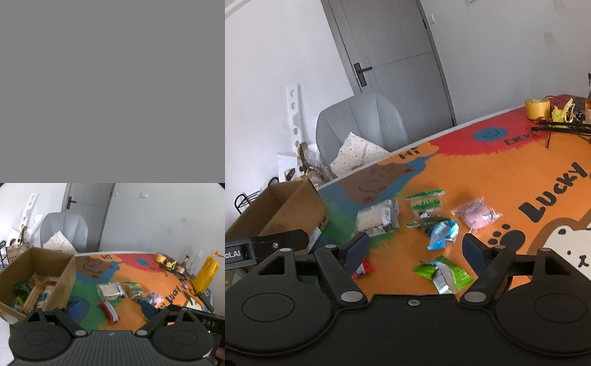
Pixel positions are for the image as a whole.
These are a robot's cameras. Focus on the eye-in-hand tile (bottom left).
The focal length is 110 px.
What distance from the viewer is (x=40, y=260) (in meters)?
0.258

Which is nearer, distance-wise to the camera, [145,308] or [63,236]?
[145,308]

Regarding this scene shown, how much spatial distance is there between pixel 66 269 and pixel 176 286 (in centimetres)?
51.2

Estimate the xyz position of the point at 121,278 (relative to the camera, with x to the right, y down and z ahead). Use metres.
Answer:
(0.036, 0.003, 0.404)

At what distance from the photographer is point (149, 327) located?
6.6 cm

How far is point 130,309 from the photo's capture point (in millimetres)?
289

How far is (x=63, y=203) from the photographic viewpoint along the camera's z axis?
1231mm

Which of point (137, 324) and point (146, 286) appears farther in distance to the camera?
point (146, 286)

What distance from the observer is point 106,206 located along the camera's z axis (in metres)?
1.645

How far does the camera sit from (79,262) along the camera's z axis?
1.391 ft

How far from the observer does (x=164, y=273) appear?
554 mm

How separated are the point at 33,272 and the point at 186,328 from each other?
1.260 ft

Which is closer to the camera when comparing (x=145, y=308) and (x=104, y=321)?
(x=145, y=308)

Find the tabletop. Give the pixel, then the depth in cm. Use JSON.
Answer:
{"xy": [140, 273], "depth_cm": 47.6}

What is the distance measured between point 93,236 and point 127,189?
3.619 ft

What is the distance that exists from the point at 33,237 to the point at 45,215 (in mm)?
395

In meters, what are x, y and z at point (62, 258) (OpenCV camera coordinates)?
(-0.134, -0.052, 0.259)

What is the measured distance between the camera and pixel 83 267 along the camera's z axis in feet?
1.333
